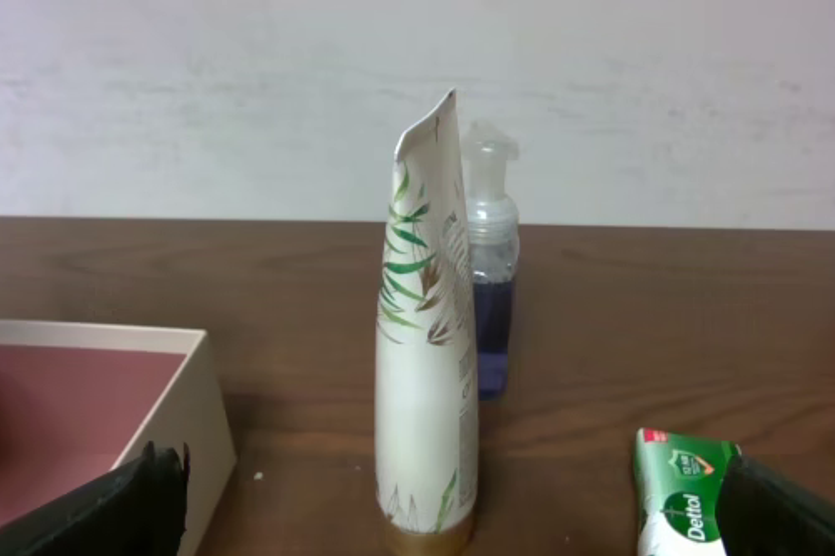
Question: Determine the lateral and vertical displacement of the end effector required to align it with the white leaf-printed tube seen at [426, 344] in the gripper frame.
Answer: Shift 0.9 centimetres left and 2.8 centimetres down.

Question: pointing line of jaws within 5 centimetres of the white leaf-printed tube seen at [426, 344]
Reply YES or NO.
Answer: YES

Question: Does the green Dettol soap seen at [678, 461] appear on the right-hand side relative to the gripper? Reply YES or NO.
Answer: YES

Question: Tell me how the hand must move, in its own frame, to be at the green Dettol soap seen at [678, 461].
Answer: Move the gripper 12.3 centimetres right, 13.0 centimetres down and 15.7 centimetres forward.

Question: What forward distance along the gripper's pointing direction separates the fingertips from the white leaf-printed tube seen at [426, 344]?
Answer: 10.4 centimetres or so.

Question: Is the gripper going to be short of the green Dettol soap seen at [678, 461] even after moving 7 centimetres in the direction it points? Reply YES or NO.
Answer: YES

